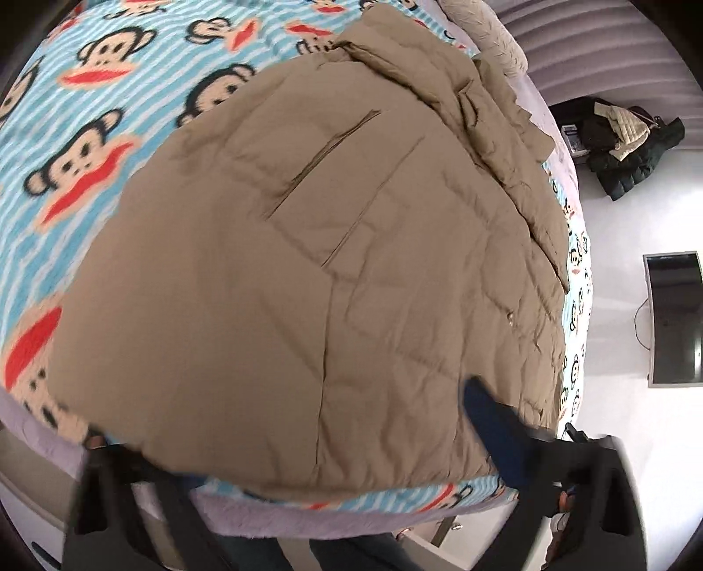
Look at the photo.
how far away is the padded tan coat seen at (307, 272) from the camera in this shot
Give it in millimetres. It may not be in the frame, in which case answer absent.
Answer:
Seen from the camera, the padded tan coat seen at (307, 272) lies at a depth of 117mm.
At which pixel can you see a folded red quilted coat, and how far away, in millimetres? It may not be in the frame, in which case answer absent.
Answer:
absent
